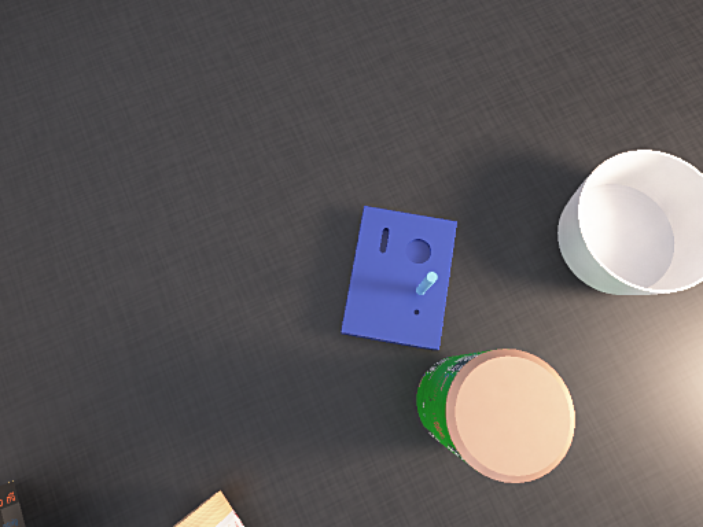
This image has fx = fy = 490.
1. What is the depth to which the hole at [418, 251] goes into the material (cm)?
0.5
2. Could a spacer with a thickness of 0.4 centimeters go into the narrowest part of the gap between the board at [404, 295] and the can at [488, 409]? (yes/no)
yes
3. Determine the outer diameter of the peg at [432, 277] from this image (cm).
0.7
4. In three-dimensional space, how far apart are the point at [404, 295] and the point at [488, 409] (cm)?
13.2
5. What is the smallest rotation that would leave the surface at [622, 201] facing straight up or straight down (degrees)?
0
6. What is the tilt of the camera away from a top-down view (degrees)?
12
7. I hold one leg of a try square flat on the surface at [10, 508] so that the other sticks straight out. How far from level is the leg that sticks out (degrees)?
0
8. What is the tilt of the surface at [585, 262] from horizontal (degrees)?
84
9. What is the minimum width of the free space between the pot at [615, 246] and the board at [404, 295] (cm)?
8.1
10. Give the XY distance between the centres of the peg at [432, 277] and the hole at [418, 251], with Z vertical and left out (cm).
3.0
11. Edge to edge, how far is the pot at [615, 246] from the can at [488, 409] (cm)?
9.6
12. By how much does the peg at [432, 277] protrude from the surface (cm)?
5.3
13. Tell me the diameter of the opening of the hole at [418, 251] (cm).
1.9
